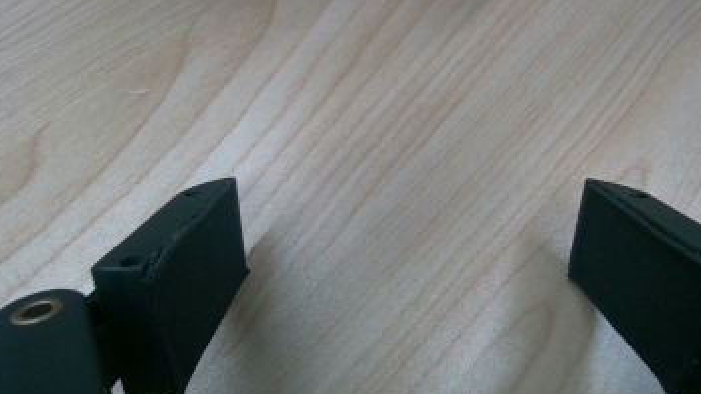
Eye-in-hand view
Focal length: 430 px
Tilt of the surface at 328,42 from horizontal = 0°
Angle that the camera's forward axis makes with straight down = 26°
